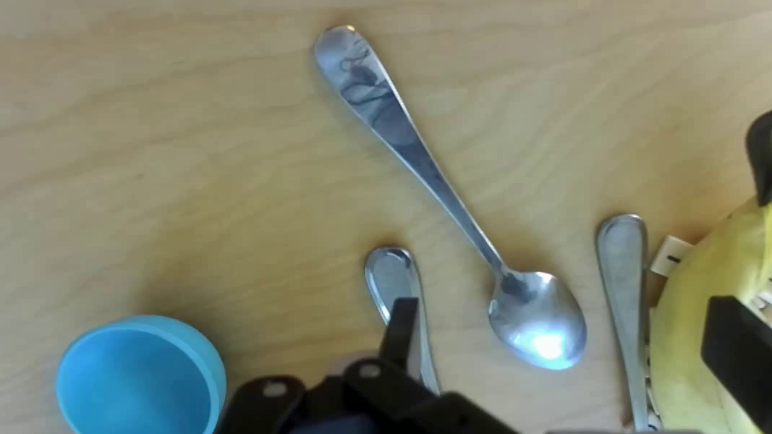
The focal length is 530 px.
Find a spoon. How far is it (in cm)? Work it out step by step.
Pixel: (535, 312)
Opposite edges: (315, 44), (574, 363)
Size in the image = sqrt((574 - 315)**2 + (363 - 44)**2) = 411 px
Actual size ~ 19.3 cm
Depth = focal length * actual size / size in the image = 530 * 19.3 / 411 = 24.9 cm
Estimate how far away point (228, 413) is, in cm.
10.0
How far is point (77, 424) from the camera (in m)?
0.249
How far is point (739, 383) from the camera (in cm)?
14.0
